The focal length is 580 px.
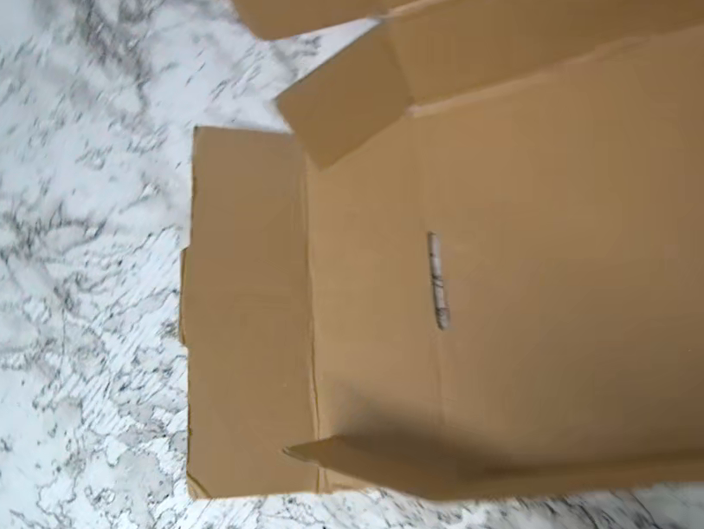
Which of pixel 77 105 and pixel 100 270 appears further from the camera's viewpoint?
pixel 77 105

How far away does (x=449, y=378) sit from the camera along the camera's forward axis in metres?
0.22

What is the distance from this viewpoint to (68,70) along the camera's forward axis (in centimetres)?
33.3

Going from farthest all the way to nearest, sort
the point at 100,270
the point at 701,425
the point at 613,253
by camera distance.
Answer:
the point at 100,270
the point at 613,253
the point at 701,425

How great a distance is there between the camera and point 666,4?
0.728 feet

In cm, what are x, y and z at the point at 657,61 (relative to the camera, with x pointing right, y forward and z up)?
(12.3, 23.5, 7.5)

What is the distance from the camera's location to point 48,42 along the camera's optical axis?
0.34 meters

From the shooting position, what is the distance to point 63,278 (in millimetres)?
288

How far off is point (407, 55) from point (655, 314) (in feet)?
0.43

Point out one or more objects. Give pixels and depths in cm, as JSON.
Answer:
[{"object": "box", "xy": [649, 245], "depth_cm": 21.7}]

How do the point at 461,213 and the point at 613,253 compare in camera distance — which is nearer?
the point at 613,253

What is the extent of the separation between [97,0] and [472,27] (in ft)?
0.75

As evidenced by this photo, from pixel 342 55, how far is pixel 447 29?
0.132 ft

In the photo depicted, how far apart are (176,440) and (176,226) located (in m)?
0.09

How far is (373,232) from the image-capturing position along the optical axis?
25.1cm

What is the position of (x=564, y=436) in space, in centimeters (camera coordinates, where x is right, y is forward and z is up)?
(7.8, 20.6, -5.9)

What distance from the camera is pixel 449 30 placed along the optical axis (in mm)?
224

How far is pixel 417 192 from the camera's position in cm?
25.1
